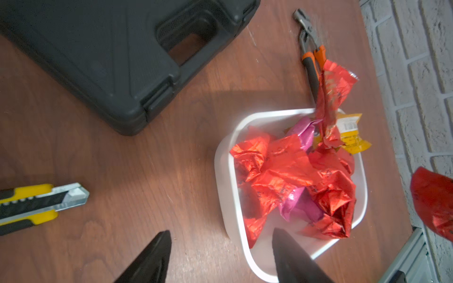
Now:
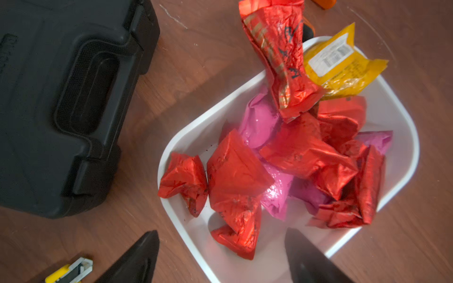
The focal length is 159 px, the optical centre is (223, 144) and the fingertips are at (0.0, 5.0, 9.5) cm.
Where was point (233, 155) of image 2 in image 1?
[292, 151]
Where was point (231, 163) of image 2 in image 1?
[289, 156]
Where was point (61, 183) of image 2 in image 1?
[147, 91]
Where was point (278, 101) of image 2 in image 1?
[324, 132]
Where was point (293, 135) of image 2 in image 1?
[325, 158]
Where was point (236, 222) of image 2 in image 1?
[265, 206]
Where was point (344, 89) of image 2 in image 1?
[348, 147]
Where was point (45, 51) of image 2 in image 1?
out of view
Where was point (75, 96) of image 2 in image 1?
[176, 27]
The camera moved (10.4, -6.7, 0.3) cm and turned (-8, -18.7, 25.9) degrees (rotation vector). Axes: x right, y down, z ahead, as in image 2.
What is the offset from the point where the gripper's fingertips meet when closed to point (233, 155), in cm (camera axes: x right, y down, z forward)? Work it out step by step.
In image 1: (292, 151)
Lens distortion: small
With the camera's turn undone = (292, 151) rotated by (8, 18.7, -25.9) degrees = (356, 76)
Parallax in x = 356 - 233 = 123 px
Pixels from centre = 356 - 223 = 133 px
Depth = (focal length * move right - pixels from centre * move ahead) / parallax = (159 * 10.4 - 133 * 0.3) / 123 = (1653.6 - 39.9) / 123 = 1613.7 / 123 = 13.1 cm
Right of the camera = (x - centre x) * depth / focal length = (233 - 223) * 13.1 / 159 = 0.8 cm
Down from the camera = (y - centre y) * depth / focal length = (155 - 144) * 13.1 / 159 = 0.9 cm
Offset = (right, down, depth) - fingertips = (0.8, 0.9, 13.1) - (0.0, 5.0, 9.5) = (0.8, -4.1, 3.6) cm
Between the fingers? no
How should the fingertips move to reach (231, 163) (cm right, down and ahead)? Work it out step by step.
In image 1: (289, 156)
Lens distortion: small
With the camera's turn undone = (289, 156) rotated by (8, 18.7, -25.9) degrees = (355, 84)
Parallax in x = 355 - 231 = 124 px
Pixels from centre = 355 - 223 = 132 px
Depth = (focal length * move right - pixels from centre * move ahead) / parallax = (159 * 10.4 - 132 * 0.3) / 124 = (1653.6 - 39.6) / 124 = 1614 / 124 = 13.0 cm
Right of the camera ~ 0.7 cm
Down from the camera ~ 1.4 cm
Offset = (right, down, depth) - fingertips = (0.7, 1.4, 13.0) - (0.0, 5.0, 9.5) = (0.7, -3.6, 3.5) cm
Between the fingers? no
